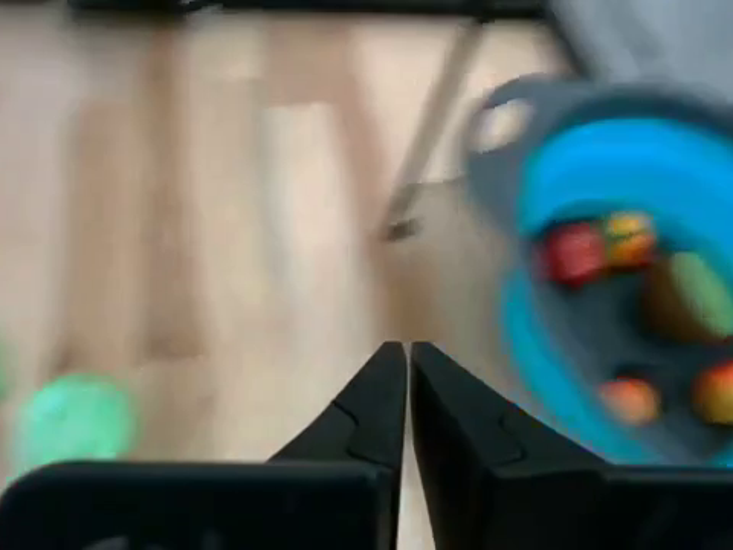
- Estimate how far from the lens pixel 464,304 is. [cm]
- 25.8cm
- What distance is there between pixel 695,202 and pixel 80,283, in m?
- 0.343m
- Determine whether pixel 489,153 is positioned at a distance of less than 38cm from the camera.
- Yep
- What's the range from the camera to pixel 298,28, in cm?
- 41.4cm
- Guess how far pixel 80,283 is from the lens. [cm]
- 27.8cm
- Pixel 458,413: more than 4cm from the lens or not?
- Yep
